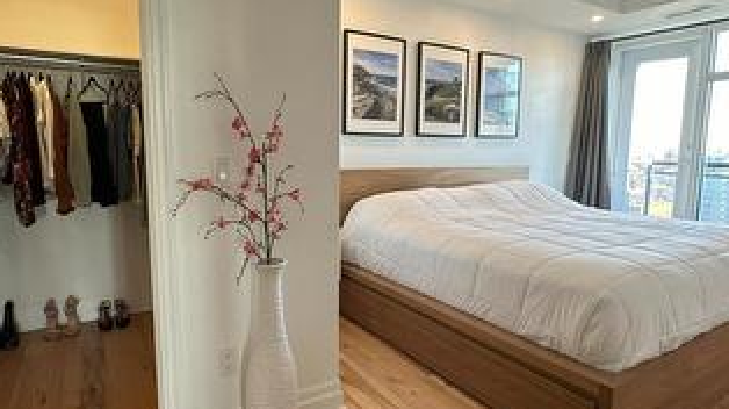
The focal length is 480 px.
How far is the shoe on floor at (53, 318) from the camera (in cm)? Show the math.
Opposite edges: (51, 297), (54, 339)
True size: about 24.9 cm
Size in pixels = sqrt((54 - 51)^2 + (339 - 297)^2) = 42 px
Depth = focal length * true size / size in pixels = 480 * 24.9 / 42 = 284.6 cm
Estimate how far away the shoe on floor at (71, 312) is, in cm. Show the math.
Opposite edges: (71, 294), (73, 335)
True size: about 25.0 cm
Size in pixels = sqrt((73 - 71)^2 + (335 - 294)^2) = 41 px
Depth = focal length * true size / size in pixels = 480 * 25.0 / 41 = 292.7 cm
